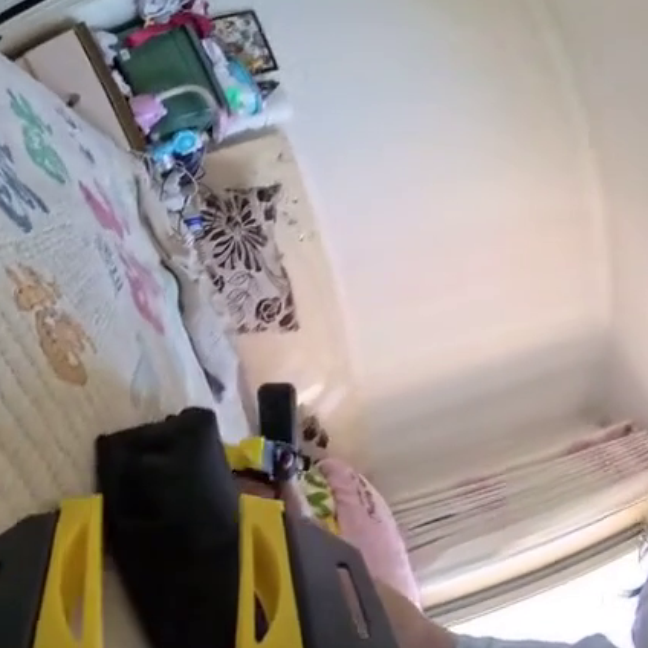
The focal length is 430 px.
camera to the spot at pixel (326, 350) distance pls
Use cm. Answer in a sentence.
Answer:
From where the picture was taken, the spot at pixel (326, 350) is about 220.1 centimeters away.
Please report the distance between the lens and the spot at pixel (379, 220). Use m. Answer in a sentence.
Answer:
The distance between the lens and the spot at pixel (379, 220) is 2.154 meters.
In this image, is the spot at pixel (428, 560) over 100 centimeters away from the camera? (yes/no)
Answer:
Yes.
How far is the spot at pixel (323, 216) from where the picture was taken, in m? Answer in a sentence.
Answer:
Measured from the camera, the spot at pixel (323, 216) is 2.063 meters away.
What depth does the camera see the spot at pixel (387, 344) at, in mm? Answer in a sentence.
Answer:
The range from the camera to the spot at pixel (387, 344) is 2326 millimeters.
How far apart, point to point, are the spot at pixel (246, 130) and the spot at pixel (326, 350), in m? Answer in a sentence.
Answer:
The distance of the spot at pixel (246, 130) from the spot at pixel (326, 350) is about 1.082 meters.
